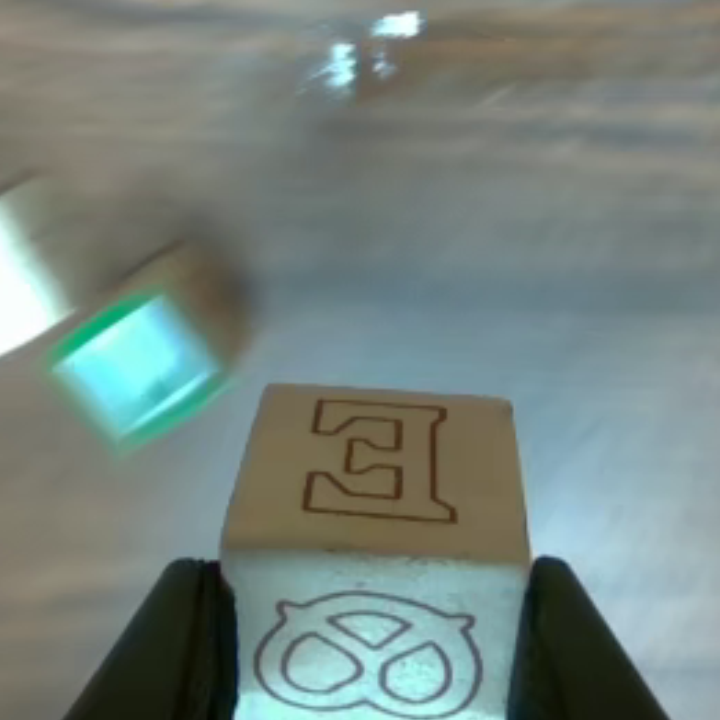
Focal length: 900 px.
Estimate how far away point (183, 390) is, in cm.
19.8
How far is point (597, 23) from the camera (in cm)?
18.7
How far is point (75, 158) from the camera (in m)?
0.21
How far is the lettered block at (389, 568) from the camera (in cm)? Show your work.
True size ≈ 2.9 cm
Edges: (221, 552), (523, 582)
Apparent size = √((523 - 221)² + (582 - 552)²) = 303 px
Depth = focal length · true size / apparent size = 900 · 2.9 / 303 = 8.6 cm
